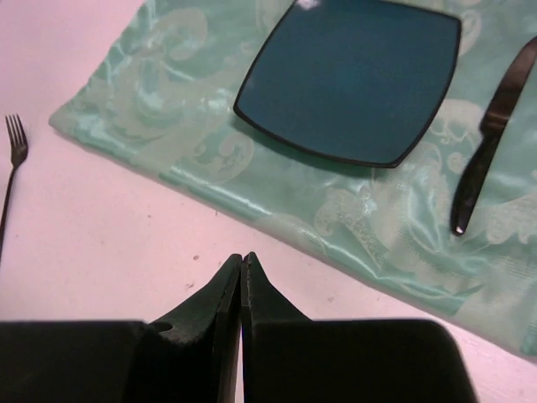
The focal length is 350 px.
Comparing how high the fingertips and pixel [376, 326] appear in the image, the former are higher.
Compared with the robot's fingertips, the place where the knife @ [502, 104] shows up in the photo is higher.
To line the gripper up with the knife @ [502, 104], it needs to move 226mm to the right.
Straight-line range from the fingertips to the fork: 410mm.
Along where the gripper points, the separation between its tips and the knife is 191mm.
